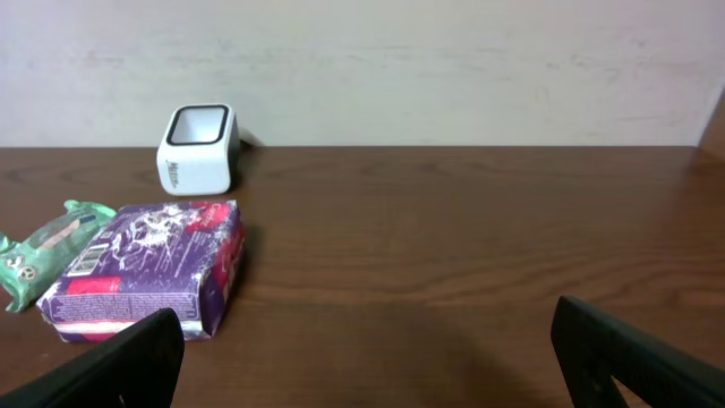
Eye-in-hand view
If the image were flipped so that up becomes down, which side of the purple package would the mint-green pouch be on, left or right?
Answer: left
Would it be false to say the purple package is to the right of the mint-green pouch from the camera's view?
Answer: no
